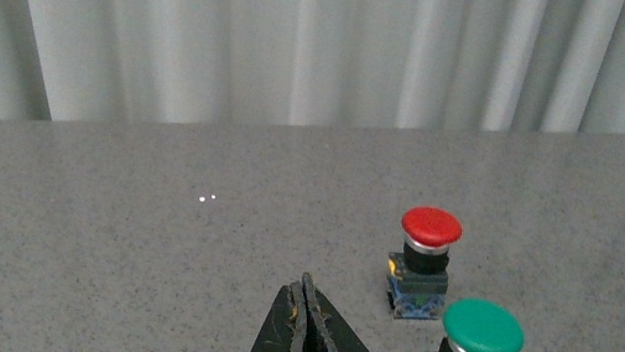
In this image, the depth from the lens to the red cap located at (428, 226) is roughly 327 millimeters.
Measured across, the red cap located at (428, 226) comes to 38 millimeters.
